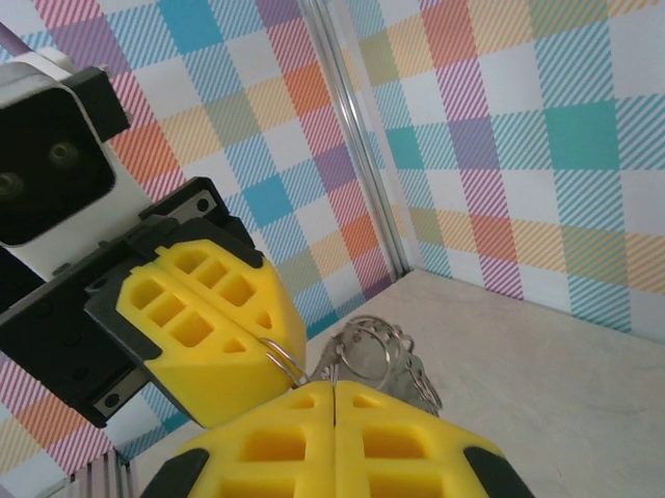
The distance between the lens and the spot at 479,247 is 0.779 m.
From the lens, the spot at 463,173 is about 0.723 m away.
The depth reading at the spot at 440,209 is 0.821 m.
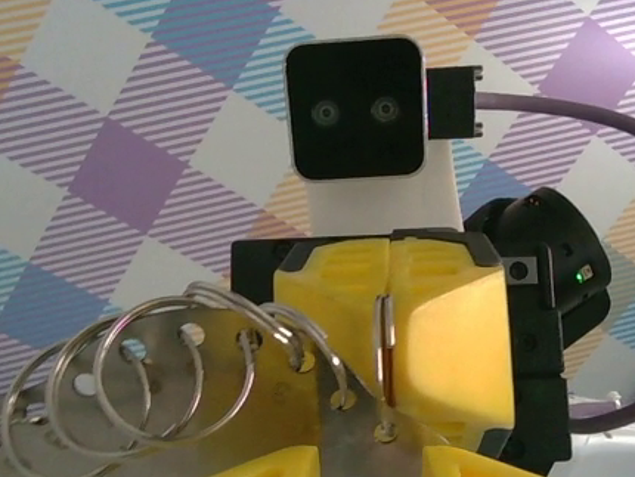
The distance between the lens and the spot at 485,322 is 0.109 m.
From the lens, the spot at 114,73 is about 0.578 m away.
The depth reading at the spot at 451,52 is 0.582 m.
